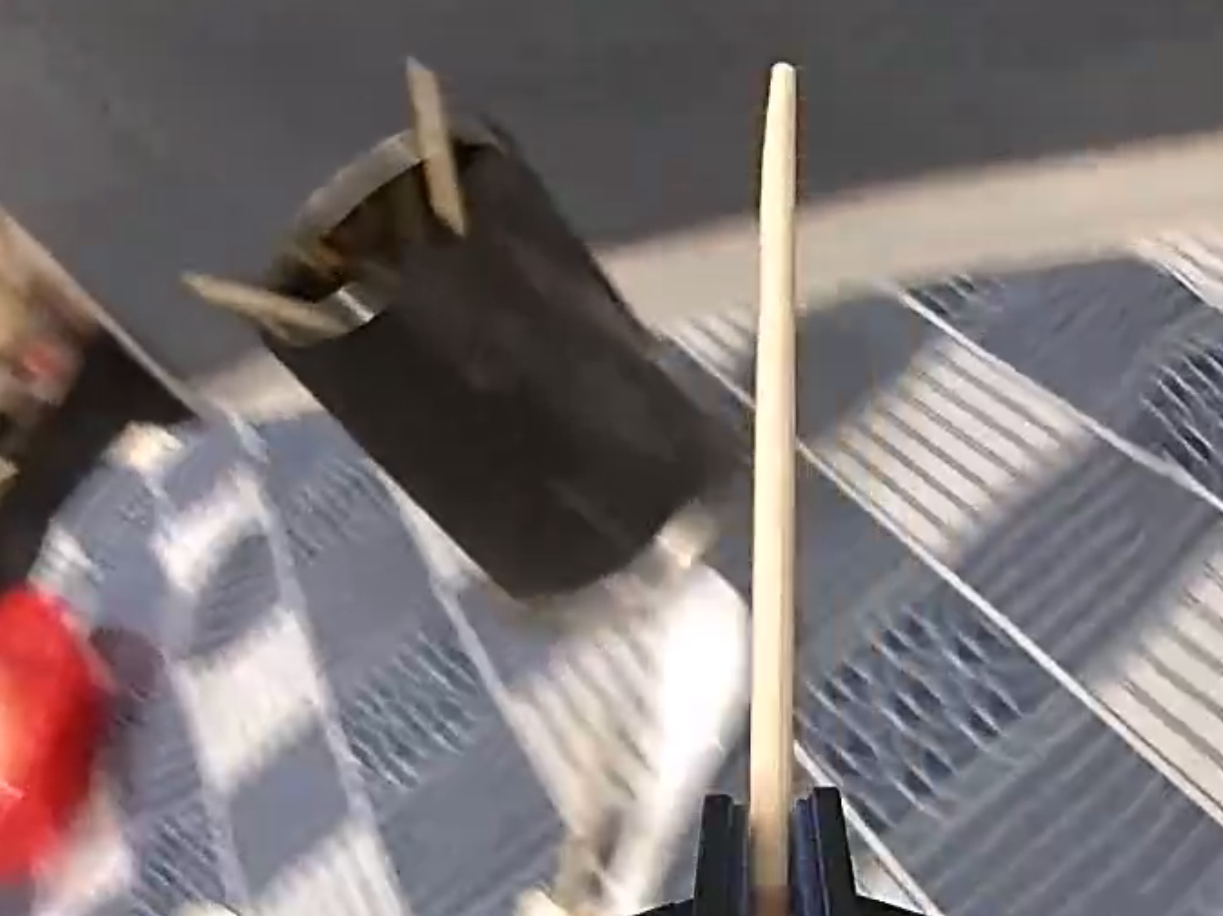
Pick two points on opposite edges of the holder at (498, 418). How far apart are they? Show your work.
Actual size: about 9.8 cm
Edge pixels: (375, 461), (593, 255)
Size in the image = sqrt((593 - 375)^2 + (461 - 255)^2) = 300 px
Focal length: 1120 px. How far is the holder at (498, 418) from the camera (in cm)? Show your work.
Distance from the camera = focal length * actual size / size in the image = 1120 * 9.8 / 300 = 36.6 cm
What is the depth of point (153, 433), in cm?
69.9
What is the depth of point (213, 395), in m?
0.753
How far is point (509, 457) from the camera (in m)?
0.352
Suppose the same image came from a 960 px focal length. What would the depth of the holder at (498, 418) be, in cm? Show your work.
Distance from the camera = focal length * actual size / size in the image = 960 * 9.8 / 300 = 31.4 cm
